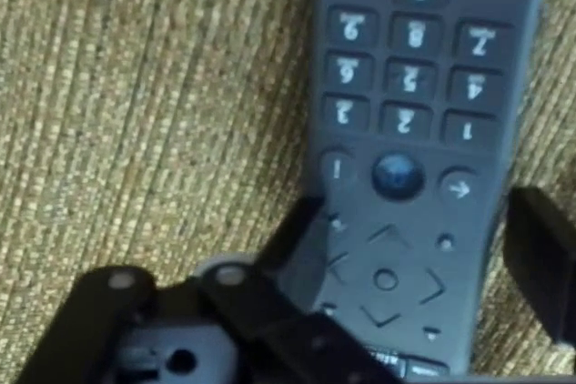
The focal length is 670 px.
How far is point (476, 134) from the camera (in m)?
0.142
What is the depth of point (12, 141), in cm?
15.4
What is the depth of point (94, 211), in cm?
16.1
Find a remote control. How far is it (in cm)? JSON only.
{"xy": [409, 56], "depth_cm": 13.7}
